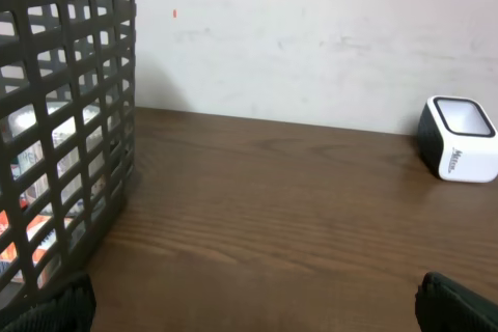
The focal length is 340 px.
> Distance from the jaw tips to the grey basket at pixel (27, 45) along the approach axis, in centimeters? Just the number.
11.1
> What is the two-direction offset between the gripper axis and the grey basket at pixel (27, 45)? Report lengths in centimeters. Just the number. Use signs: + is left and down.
(11.6, -5.5)
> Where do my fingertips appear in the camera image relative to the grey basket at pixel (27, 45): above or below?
below
